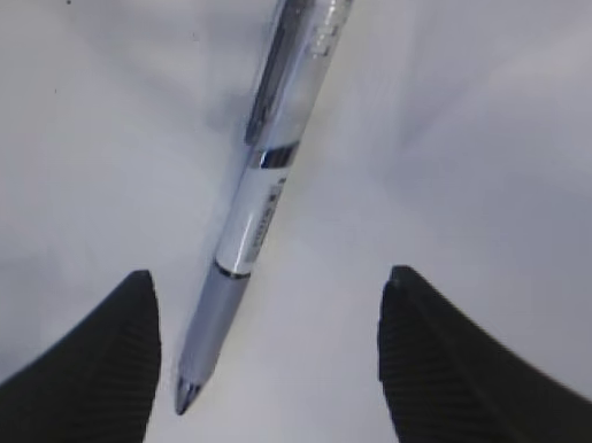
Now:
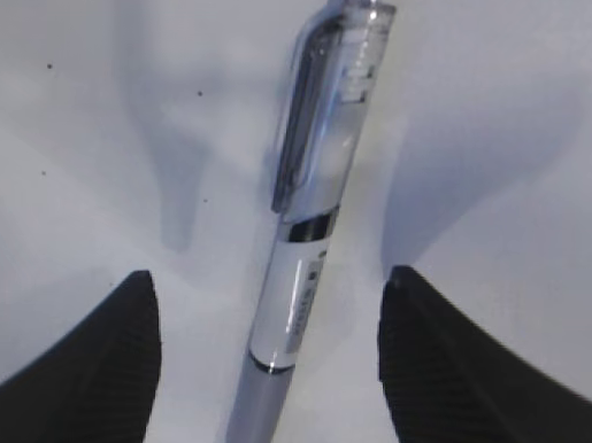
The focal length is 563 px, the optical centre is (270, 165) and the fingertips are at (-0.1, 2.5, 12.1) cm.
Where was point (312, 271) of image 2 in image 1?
[273, 194]
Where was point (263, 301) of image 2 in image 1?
[230, 217]
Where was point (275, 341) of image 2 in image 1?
[237, 252]
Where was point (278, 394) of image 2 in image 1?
[236, 296]
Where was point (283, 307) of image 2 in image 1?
[245, 223]
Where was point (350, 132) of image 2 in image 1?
[314, 79]
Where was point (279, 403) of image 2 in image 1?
[236, 303]
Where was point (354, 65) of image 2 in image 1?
[323, 24]
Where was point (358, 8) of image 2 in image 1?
out of view
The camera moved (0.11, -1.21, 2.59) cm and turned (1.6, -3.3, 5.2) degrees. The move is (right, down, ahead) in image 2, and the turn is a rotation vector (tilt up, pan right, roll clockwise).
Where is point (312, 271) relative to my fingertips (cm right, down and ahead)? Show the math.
In image 1: (273, 194)
Lens distortion: small
Without the rotation = (273, 194) rotated by (-1.6, 3.3, -5.2) degrees = (309, 208)
Shift in y = 208 - 271 = -63 px
Pixels from centre = 208 - 165 = 43 px
Depth = (focal length · move down - pixels from centre · move ahead) / shift = (563 · (-1.21) - 43 · 2.59) / (-63) = (-681.23 - 111.37) / (-63) = -792.6 / (-63) = 12.6 cm
Right of the camera = (x - centre x) · depth / focal length = (312 - 270) · 12.6 / 563 = 0.9 cm
Down from the camera = (y - centre y) · depth / focal length = (271 - 165) · 12.6 / 563 = 2.4 cm
From the fingertips = (right, down, depth) - fingertips = (0.9, 2.4, 12.6) - (-0.1, 2.5, 12.1) = (1.0, -0.1, 0.5) cm
Would the fingertips close on that exact spot? yes
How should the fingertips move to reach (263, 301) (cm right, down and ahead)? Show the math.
In image 1: (230, 217)
Lens distortion: small
Without the rotation = (230, 217) rotated by (-1.6, 3.3, -5.2) degrees = (268, 235)
Shift in y = 235 - 301 = -66 px
Pixels from centre = 235 - 165 = 70 px
Depth = (focal length · move down - pixels from centre · move ahead) / shift = (563 · (-1.21) - 70 · 2.59) / (-66) = (-681.23 - 181.3) / (-66) = -862.53 / (-66) = 13.1 cm
Right of the camera = (x - centre x) · depth / focal length = (263 - 270) · 13.1 / 563 = -0.2 cm
Down from the camera = (y - centre y) · depth / focal length = (301 - 165) · 13.1 / 563 = 3.2 cm
From the fingertips = (right, down, depth) - fingertips = (-0.2, 3.2, 13.1) - (-0.1, 2.5, 12.1) = (-0.1, 0.7, 1.0) cm
Would the fingertips close on that exact spot? maybe
